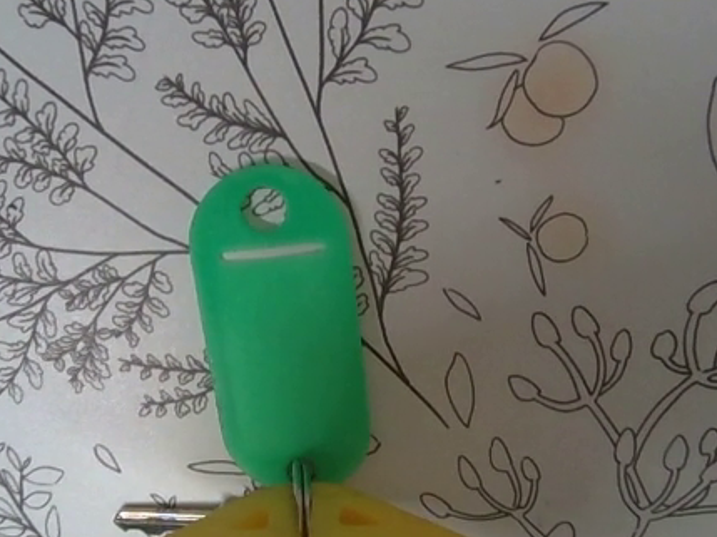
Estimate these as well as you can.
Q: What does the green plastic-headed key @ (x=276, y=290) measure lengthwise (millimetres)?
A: 43 mm
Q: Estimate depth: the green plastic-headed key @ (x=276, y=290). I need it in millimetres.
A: 89 mm
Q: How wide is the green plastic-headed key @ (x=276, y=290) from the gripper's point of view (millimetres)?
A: 22 mm
